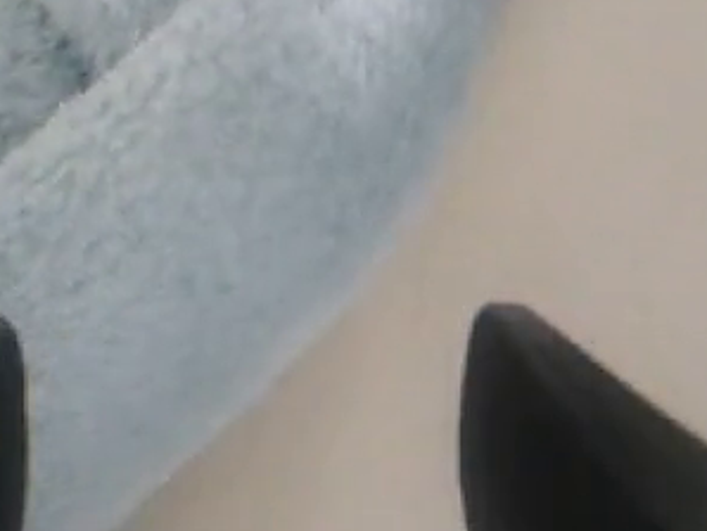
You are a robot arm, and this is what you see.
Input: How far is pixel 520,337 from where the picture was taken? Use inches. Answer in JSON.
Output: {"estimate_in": 4.4}
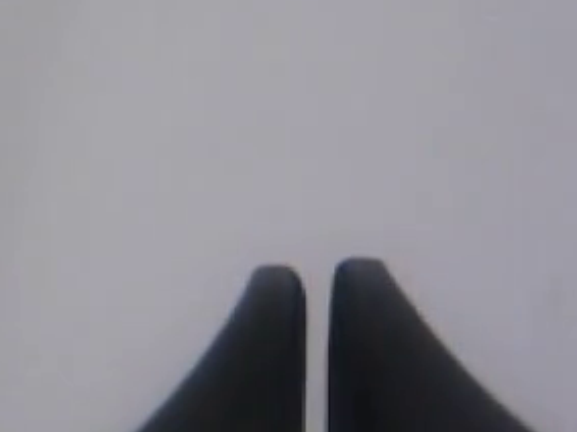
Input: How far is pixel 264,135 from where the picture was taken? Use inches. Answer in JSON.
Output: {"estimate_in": 15.1}
